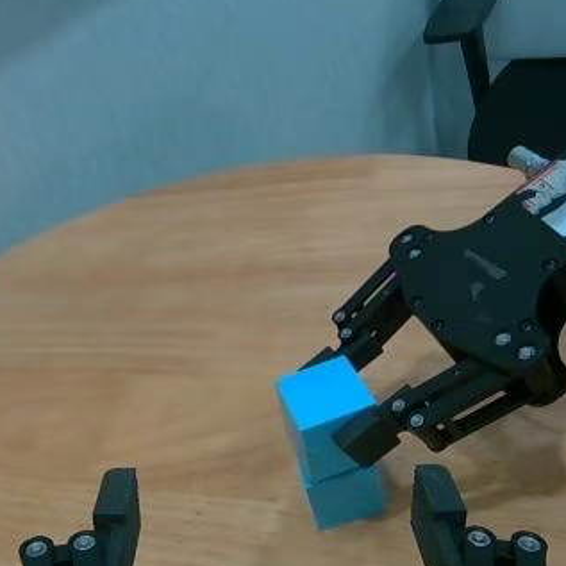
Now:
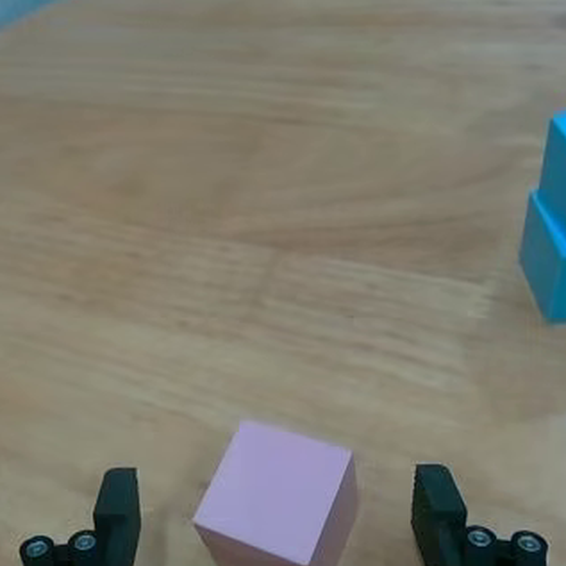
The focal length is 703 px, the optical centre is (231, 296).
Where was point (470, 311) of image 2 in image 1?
[266, 527]
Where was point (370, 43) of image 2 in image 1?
[209, 295]
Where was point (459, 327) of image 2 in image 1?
[258, 541]
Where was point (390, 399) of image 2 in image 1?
out of view
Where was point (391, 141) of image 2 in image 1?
[220, 383]
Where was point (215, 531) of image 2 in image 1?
out of view
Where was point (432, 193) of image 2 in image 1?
[246, 426]
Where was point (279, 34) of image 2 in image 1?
[142, 292]
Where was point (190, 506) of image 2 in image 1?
out of view
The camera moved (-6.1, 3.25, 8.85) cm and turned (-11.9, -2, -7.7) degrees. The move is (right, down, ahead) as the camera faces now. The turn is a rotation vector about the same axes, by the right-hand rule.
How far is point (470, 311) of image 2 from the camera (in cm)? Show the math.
Same point in image 1: (266, 527)
Lens distortion: small
Corrected for the turn = (266, 527) rotated by (11.9, 2, 7.7) degrees = (268, 378)
Parallax in x = 268 - 470 = -202 px
Pixels from centre = 268 - 231 = 37 px
Depth = (focal length × move right - pixels from centre × move ahead) / parallax = (703 × (-6.1) - 37 × 8.85) / (-202) = (-4288.3 - 327.45) / (-202) = -4615.75 / (-202) = 22.9 cm
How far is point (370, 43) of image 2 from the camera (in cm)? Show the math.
Same point in image 1: (209, 295)
Lens distortion: small
Corrected for the turn = (209, 295) rotated by (11.9, 2, 7.7) degrees = (244, 146)
Parallax in x = 244 - 370 = -126 px
Pixels from centre = 244 - 231 = 13 px
Depth = (focal length × move right - pixels from centre × move ahead) / parallax = (703 × (-6.1) - 13 × 8.85) / (-126) = (-4288.3 - 115.05) / (-126) = -4403.35 / (-126) = 34.9 cm
